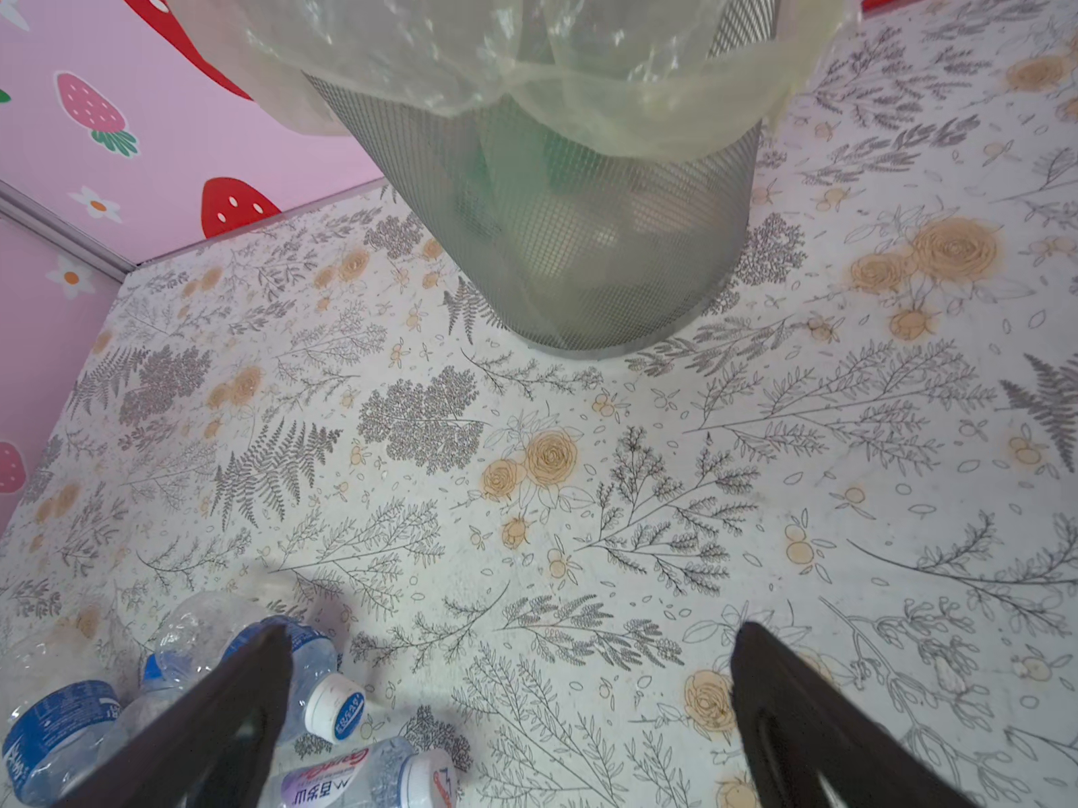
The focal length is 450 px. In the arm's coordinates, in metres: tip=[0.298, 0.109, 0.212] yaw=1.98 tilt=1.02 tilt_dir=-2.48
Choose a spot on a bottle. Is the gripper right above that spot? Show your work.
Bottle: pixel (381, 776)
Spot straight below the gripper: (643, 664)
Gap right in the image ≈ -0.142 m
Gap up in the image ≈ -0.052 m
Image right, in the arm's axes = (cos(yaw), sin(yaw)) = (cos(1.98), sin(1.98)) = (-0.398, 0.917)
Image up, in the arm's axes = (-sin(yaw), cos(yaw)) = (-0.917, -0.398)
Move = gap right × image right + gap up × image up = -0.142 × (-0.398, 0.917) + (-0.052) × (-0.917, -0.398) = (0.104, -0.110) m
Goal = tip + move = (0.298, 0.109) + (0.104, -0.110) = (0.402, -0.001) m
Length of the move = √(0.104² + (-0.110)²) = 0.151 m
Lined up (within 0.02 m)? 0.151 ≥ 0.02, so no
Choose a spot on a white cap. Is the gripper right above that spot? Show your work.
White cap: pixel (337, 702)
Spot straight below the gripper: (643, 664)
Gap right in the image ≈ -0.179 m
Gap up in the image ≈ -0.021 m
Image right, in the arm's axes = (cos(yaw), sin(yaw)) = (cos(1.98), sin(1.98)) = (-0.398, 0.917)
Image up, in the arm's axes = (-sin(yaw), cos(yaw)) = (-0.917, -0.398)
Move = gap right × image right + gap up × image up = -0.179 × (-0.398, 0.917) + (-0.021) × (-0.917, -0.398) = (0.090, -0.156) m
Goal = tip + move = (0.298, 0.109) + (0.090, -0.156) = (0.388, -0.047) m
Length of the move = √(0.090² + (-0.156)²) = 0.180 m
Lined up (within 0.02 m)? 0.180 ≥ 0.02, so no
